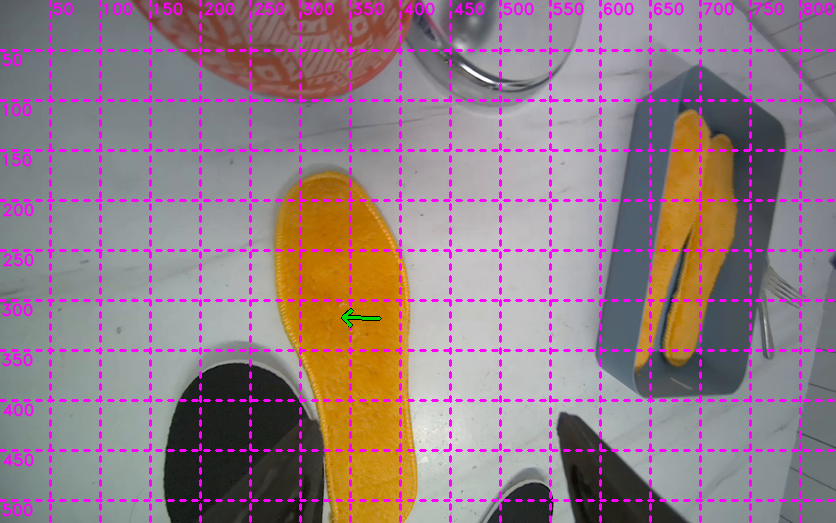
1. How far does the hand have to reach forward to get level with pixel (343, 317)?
0.091 m or so.
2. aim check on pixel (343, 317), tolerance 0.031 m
no
